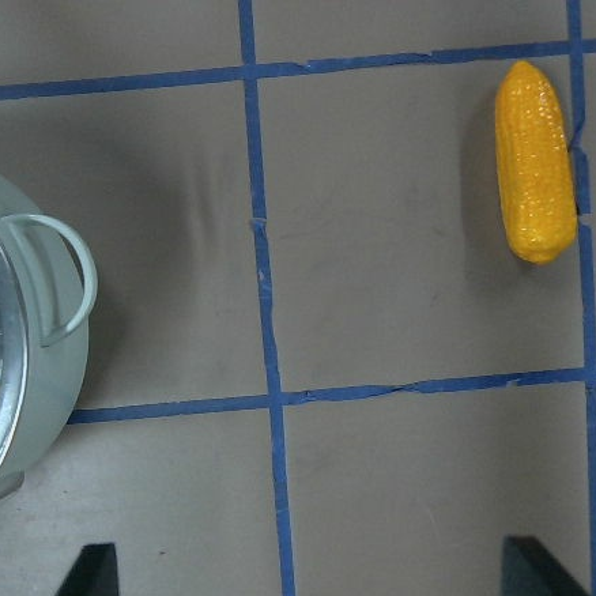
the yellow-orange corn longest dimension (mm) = 140
